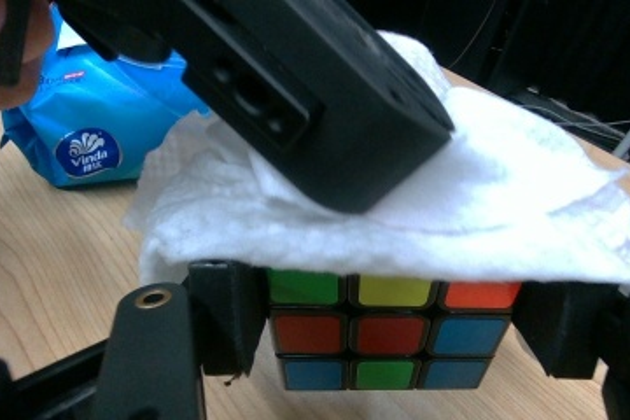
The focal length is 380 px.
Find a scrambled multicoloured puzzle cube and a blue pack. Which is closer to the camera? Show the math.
Scrambled multicoloured puzzle cube: pixel (373, 333), depth ≈ 8.9 cm
Blue pack: pixel (105, 107), depth ≈ 21.4 cm
Depths: 8.9 < 21.4
Closer: scrambled multicoloured puzzle cube
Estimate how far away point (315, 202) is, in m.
0.065
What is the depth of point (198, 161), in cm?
7.2
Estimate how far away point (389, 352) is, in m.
0.093
